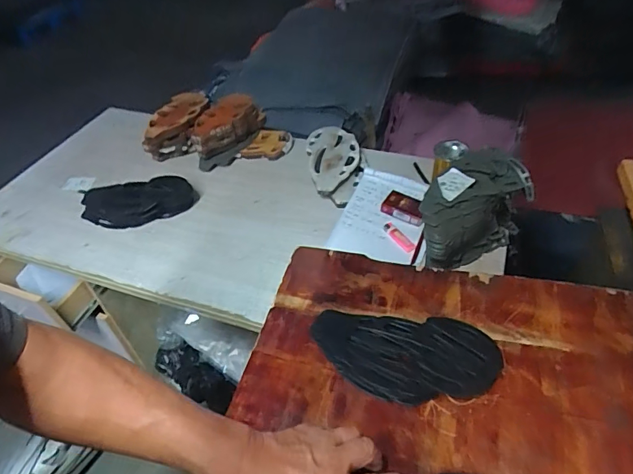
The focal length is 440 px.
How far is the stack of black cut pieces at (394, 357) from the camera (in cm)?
56.2
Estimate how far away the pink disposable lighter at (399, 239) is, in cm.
88.5
